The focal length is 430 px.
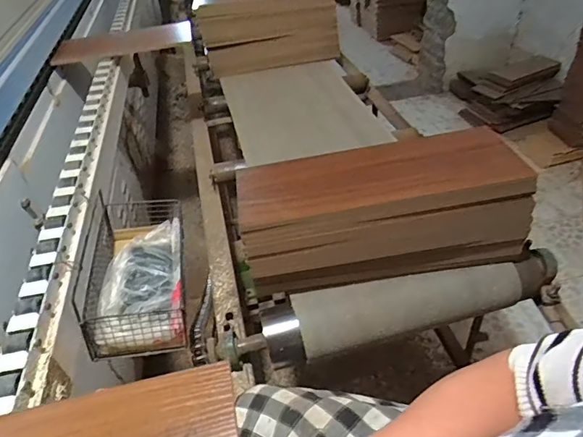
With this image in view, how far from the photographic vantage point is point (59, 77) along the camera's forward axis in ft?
3.762

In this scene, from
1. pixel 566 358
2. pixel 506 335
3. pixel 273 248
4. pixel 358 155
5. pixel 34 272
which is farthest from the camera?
pixel 506 335

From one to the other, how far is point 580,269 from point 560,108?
3.637 ft

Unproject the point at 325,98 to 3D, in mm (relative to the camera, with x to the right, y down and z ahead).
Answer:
(104, -367, 1303)

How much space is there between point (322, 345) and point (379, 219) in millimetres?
234

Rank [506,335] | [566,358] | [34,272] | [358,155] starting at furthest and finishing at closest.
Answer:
[506,335] > [358,155] > [34,272] > [566,358]

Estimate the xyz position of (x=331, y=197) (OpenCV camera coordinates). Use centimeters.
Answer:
(6.5, -3.5, 69.4)

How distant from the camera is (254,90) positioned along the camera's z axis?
1279mm

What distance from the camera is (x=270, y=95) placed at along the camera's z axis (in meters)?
1.282

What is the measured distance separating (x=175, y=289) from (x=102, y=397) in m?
0.297

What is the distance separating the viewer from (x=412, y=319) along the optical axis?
739 millimetres

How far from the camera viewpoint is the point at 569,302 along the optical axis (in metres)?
1.603

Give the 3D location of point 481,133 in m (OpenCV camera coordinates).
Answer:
(0.368, -0.165, 0.827)

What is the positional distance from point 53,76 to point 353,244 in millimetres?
941

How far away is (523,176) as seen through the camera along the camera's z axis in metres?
0.686

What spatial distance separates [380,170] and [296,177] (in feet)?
0.478

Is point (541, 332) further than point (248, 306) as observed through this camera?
Yes

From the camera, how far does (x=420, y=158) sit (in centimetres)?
75.7

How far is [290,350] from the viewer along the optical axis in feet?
2.364

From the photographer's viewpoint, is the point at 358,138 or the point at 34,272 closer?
the point at 34,272

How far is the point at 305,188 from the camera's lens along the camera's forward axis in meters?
0.709

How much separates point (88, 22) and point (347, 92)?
108.5cm
